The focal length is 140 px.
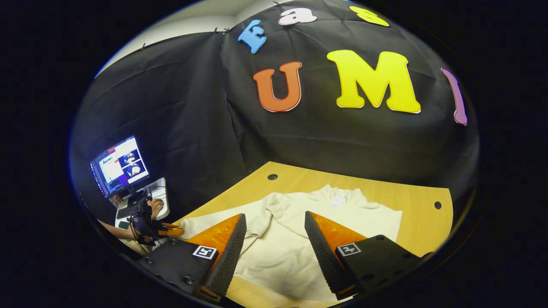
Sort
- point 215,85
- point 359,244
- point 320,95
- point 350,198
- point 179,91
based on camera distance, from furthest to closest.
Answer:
point 215,85 → point 179,91 → point 320,95 → point 350,198 → point 359,244

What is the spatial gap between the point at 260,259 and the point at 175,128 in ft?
3.153

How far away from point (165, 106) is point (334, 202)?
1.136 metres

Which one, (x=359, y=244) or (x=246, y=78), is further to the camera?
(x=246, y=78)

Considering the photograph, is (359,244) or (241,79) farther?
(241,79)

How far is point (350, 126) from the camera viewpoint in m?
0.510

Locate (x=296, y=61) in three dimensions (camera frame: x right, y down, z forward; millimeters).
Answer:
(105, -533, 509)

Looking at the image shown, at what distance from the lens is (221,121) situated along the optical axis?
887mm

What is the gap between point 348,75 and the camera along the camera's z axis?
0.404 metres

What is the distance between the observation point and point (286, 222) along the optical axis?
405 mm

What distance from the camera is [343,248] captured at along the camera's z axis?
6.3 cm

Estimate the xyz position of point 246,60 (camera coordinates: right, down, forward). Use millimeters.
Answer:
(-177, -707, 660)

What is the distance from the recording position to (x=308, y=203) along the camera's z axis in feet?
1.559

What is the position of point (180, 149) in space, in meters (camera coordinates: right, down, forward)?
(-0.667, -0.065, 0.812)

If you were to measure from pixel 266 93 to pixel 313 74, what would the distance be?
0.981ft

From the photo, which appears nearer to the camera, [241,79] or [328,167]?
[328,167]

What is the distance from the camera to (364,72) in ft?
1.160

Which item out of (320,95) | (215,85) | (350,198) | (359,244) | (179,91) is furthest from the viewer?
(215,85)

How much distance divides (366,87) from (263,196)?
2.219 feet

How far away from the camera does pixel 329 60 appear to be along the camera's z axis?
41.6 centimetres

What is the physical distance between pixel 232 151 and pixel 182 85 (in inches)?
26.97

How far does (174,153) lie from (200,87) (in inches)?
21.99

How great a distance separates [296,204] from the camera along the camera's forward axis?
1.576ft
